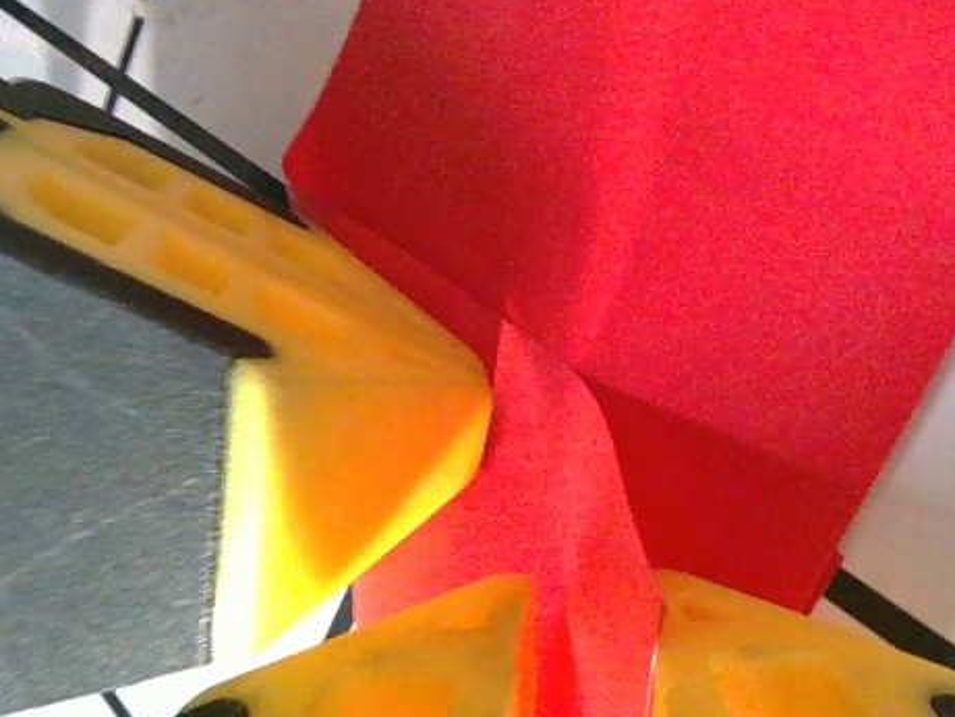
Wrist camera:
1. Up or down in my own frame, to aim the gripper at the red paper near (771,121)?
up
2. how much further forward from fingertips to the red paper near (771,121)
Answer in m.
0.025 m
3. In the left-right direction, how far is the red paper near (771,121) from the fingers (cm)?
right: 2.1 cm
